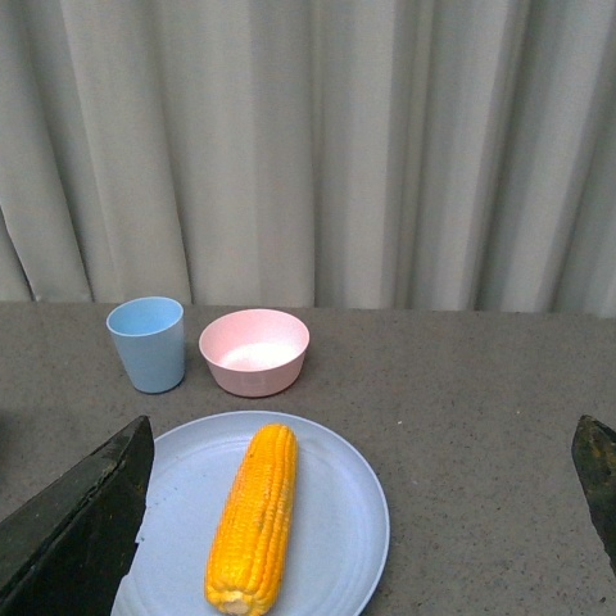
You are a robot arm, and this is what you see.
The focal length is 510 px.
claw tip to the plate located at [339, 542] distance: 318 millimeters
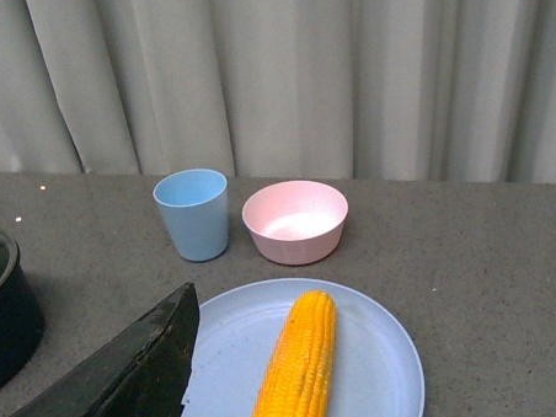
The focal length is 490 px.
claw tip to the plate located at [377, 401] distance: 320 millimeters
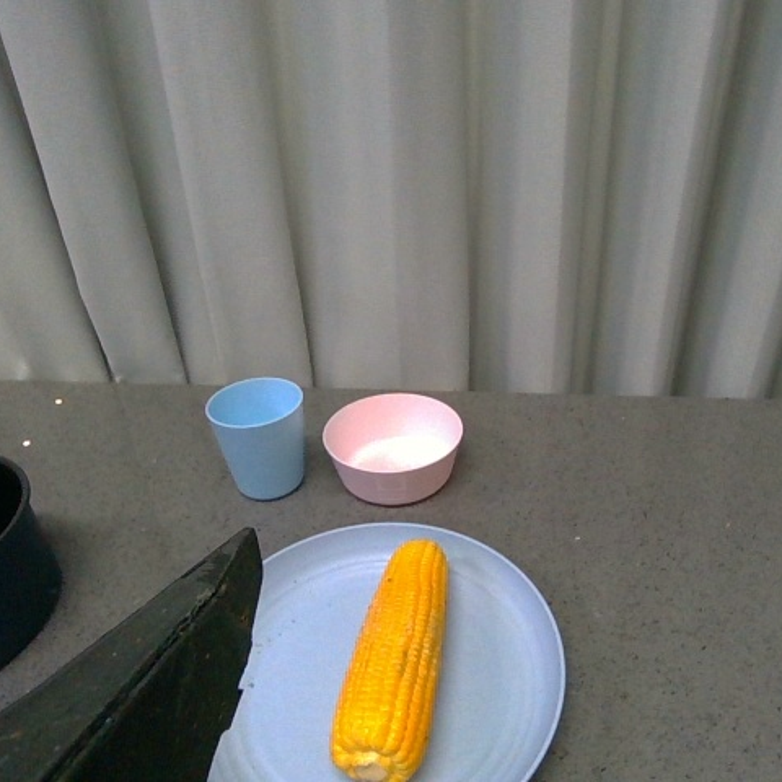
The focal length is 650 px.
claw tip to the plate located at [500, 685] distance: 320 millimeters
